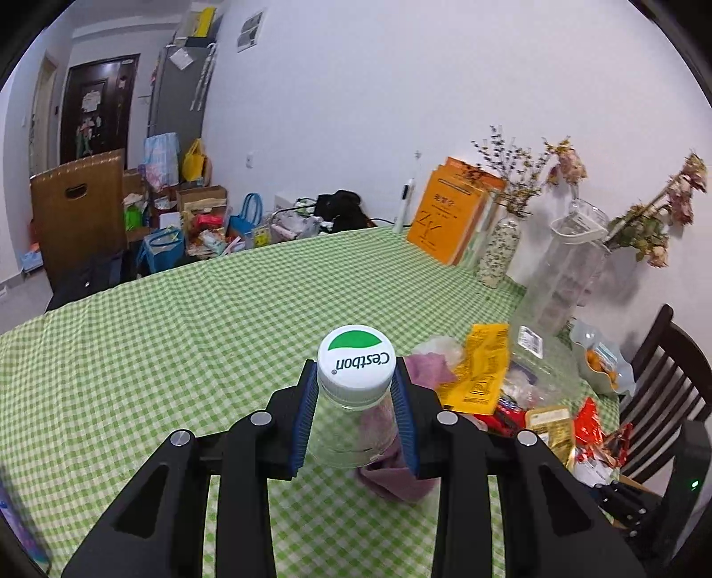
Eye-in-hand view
Query: Between point [515, 440] and point [529, 182], which is at greater depth?
Result: point [529, 182]
Query: Is point [204, 330] or is point [287, 471] the farther one from the camera?
Result: point [204, 330]
Query: Work out how far point [248, 460] is from point [204, 330]. Measure in millimeters.
Result: about 300 mm
Query: Guess how far point [248, 460] is from the lens. Measure in millimeters.
Result: about 57 mm
Query: Find the depth of point [570, 211]. Measure in millimeters.
Result: about 334 mm
Query: quick q: point [415, 318] under 600 mm from the cam? Return a boolean.
Result: true
Query: Give the 3D distance separating point [570, 211] and point [287, 471]. Measure in millimeters.
Result: about 508 mm
